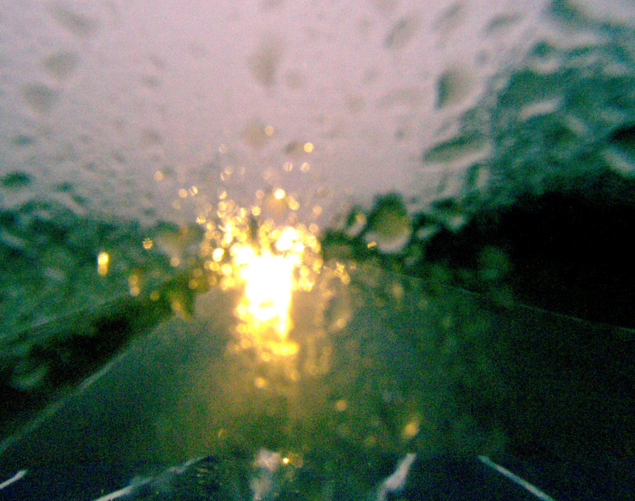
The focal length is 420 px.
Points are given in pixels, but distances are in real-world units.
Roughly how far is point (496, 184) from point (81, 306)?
92.5 feet

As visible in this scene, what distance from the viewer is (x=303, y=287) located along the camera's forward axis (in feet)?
49.2

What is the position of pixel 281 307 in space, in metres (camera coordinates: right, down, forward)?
(-0.96, 1.44, 10.46)

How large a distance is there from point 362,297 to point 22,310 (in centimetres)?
2732

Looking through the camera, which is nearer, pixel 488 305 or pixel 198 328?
pixel 198 328

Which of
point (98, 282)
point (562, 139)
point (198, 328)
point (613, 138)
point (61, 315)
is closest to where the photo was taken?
point (198, 328)

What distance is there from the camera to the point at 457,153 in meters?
26.5

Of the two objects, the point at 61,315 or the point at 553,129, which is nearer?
the point at 553,129

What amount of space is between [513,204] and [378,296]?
42.4ft

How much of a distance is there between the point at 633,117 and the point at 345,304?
16.5 m

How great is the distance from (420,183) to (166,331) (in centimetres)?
679

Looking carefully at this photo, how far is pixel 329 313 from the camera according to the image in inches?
374

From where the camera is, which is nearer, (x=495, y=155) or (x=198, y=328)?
(x=198, y=328)

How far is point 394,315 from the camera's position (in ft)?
30.5

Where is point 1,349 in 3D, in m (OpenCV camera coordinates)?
(-13.35, 4.17, 16.15)

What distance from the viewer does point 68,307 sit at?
2859 centimetres

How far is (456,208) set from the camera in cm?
2924

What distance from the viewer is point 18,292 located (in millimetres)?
38230

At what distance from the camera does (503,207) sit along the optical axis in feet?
83.5

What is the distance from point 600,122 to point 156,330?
23598 mm

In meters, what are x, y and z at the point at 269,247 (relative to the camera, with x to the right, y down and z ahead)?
(-3.05, -0.16, 25.30)

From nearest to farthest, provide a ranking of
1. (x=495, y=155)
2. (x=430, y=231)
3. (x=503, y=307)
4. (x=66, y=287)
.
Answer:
(x=503, y=307), (x=495, y=155), (x=430, y=231), (x=66, y=287)

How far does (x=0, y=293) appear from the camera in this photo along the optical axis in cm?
3737
